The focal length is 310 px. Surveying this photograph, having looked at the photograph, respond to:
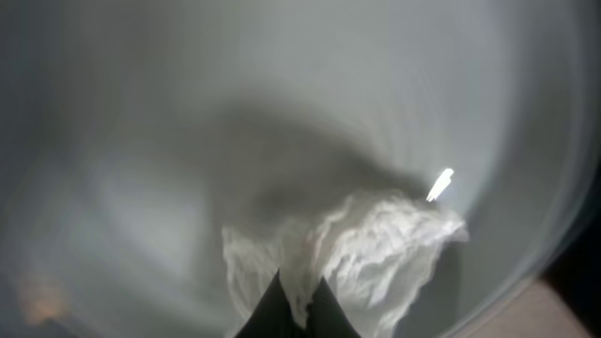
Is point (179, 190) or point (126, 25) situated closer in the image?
point (126, 25)

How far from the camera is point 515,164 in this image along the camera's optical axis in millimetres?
121

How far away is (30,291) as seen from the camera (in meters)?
0.136

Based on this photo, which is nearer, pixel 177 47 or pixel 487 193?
pixel 177 47

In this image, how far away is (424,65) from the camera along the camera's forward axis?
10.6 centimetres

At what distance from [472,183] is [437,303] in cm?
5.9

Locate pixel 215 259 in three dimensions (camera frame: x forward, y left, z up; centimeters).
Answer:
(12.6, 3.4, -3.8)

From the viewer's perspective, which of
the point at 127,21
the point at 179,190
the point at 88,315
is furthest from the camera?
the point at 88,315

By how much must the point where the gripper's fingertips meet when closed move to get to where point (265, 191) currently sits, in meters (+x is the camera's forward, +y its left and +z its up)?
(0.021, 0.012, 0.026)

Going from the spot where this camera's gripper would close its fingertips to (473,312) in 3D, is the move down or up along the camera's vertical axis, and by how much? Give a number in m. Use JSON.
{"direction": "down", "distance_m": 0.035}

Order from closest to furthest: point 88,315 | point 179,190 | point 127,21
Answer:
1. point 127,21
2. point 179,190
3. point 88,315

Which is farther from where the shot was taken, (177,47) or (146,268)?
(146,268)

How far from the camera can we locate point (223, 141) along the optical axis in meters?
0.113

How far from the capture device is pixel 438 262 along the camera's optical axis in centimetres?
12.7

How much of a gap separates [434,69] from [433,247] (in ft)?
0.225

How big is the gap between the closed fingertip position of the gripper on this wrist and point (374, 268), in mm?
36

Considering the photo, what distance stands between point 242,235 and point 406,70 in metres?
0.086

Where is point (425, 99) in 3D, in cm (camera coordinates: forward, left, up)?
(10.9, -4.6, 2.5)

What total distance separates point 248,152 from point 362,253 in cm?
5.6

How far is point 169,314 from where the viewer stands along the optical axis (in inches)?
5.43

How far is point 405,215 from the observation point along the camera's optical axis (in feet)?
0.376

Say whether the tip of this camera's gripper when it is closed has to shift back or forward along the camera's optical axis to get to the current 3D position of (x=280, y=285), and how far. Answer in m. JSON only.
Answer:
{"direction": "back", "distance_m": 0.018}

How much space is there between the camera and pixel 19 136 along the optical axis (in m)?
0.110

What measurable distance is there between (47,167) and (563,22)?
192 millimetres

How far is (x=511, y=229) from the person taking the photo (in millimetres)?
131

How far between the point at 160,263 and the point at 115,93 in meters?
0.072

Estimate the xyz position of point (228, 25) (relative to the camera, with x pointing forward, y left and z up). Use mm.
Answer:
(100, 23, 47)
